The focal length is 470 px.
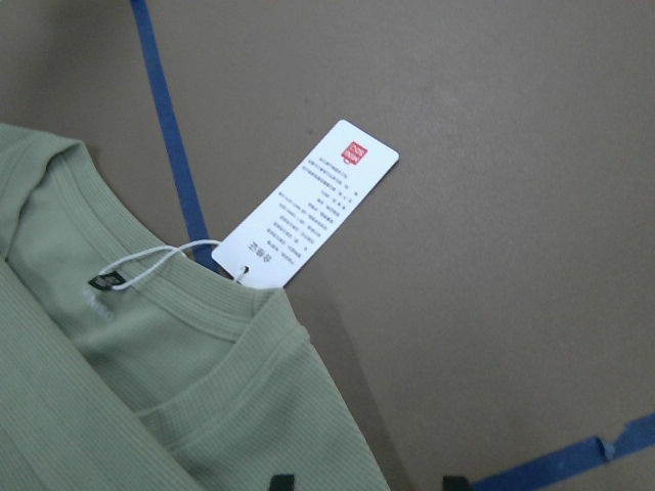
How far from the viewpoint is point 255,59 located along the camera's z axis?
281 millimetres

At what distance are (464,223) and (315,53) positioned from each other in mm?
134

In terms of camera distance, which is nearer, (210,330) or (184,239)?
(210,330)

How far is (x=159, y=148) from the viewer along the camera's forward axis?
0.886ft

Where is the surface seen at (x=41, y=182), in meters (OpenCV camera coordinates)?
(-0.169, -0.036, 0.278)

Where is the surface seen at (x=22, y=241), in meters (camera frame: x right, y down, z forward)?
(-0.172, -0.001, 0.264)

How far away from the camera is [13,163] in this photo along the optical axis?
0.287 metres

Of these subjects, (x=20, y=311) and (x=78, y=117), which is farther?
(x=78, y=117)

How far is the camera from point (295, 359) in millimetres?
202

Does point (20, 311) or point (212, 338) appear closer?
point (212, 338)

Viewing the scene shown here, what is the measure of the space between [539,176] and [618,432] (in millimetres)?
112

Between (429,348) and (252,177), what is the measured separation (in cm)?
12.6

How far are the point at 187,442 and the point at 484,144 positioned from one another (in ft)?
0.637

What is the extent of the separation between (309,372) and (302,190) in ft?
0.302

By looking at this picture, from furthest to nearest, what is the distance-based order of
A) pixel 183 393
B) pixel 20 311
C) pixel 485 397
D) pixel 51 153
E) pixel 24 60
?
1. pixel 24 60
2. pixel 51 153
3. pixel 20 311
4. pixel 183 393
5. pixel 485 397

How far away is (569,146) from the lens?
223 millimetres

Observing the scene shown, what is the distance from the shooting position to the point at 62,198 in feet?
0.885

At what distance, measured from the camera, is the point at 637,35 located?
0.783 ft

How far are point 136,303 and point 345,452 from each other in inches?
4.90

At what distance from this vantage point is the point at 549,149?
0.736 feet

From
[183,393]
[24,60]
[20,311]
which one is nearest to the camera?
[183,393]

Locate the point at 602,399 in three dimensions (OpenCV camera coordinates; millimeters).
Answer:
(106, 60, 182)

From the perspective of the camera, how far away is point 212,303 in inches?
8.99
